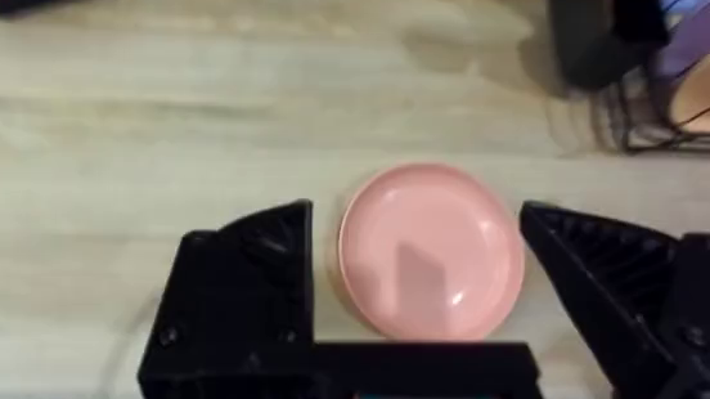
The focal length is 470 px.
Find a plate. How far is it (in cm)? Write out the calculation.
Pixel: (428, 250)
Opposite edges: (337, 251), (524, 251)
Size in pixels = 524 − 337 = 187 px
True size ≈ 18.5 cm
Depth = focal length × true size ÷ size in pixels = 470 × 18.5 ÷ 187 = 46.5 cm
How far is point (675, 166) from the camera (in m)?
0.514
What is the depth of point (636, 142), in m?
0.517
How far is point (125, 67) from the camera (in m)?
0.496
